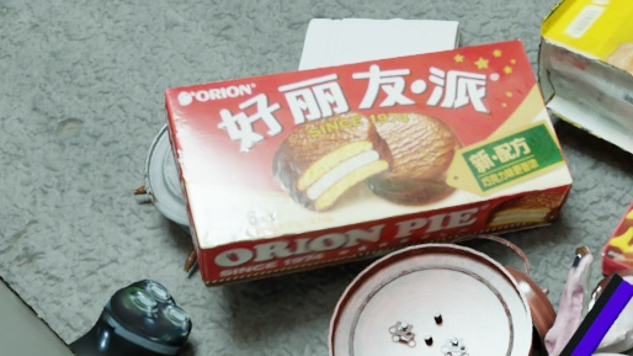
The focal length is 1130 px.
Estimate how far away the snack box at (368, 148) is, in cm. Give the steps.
Opposite edges: (183, 192), (554, 130)
Actual size ≈ 23.8 cm
Apparent size = √((554 - 183)² + (192 - 130)²) = 376 px
Distance from the camera = focal length × actual size / apparent size = 1130 × 23.8 / 376 = 71.5 cm
